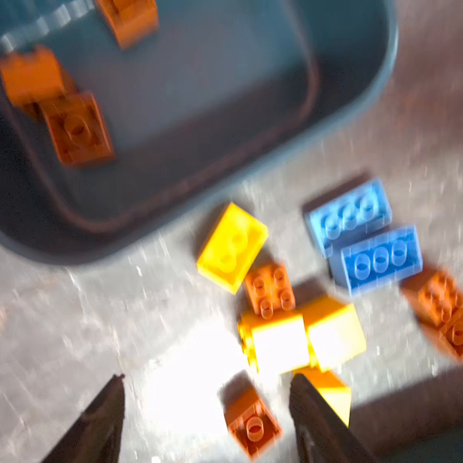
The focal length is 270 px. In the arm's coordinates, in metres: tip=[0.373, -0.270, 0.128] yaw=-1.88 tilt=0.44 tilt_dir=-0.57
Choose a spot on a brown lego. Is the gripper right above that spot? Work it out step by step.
Brown lego: pixel (254, 428)
Where the gripper would land: (187, 299)
Error right in the image ≈ 0.050 m
Error up in the image ≈ -0.092 m
Image right, in the arm's axes = (cos(yaw), sin(yaw)) = (cos(-1.88), sin(-1.88)) = (-0.304, -0.953)
Image up, in the arm's axes = (-sin(yaw), cos(yaw)) = (0.953, -0.304)
Move = error right × image right + error up × image up = 0.050 × (-0.304, -0.953) + (-0.092) × (0.953, -0.304) = (-0.103, -0.020) m
Target = tip + move = (0.373, -0.270) + (-0.103, -0.020) = (0.270, -0.290) m
Length of the move = √((-0.103)² + (-0.020)²) = 0.105 m
Lined up (within 0.02 m)? 0.105 ≥ 0.02, so no
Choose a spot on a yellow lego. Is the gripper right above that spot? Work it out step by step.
Yellow lego: pixel (238, 237)
Where the gripper would land: (187, 299)
Error right in the image ≈ 0.036 m
Error up in the image ≈ 0.046 m
Image right, in the arm's axes = (cos(yaw), sin(yaw)) = (cos(-1.88), sin(-1.88)) = (-0.304, -0.953)
Image up, in the arm's axes = (-sin(yaw), cos(yaw)) = (0.953, -0.304)
Move = error right × image right + error up × image up = 0.036 × (-0.304, -0.953) + 0.046 × (0.953, -0.304) = (0.033, -0.048) m
Target = tip + move = (0.373, -0.270) + (0.033, -0.048) = (0.406, -0.318) m
Length of the move = √(0.033² + (-0.048)²) = 0.058 m
Lined up (within 0.02 m)? 0.058 ≥ 0.02, so no
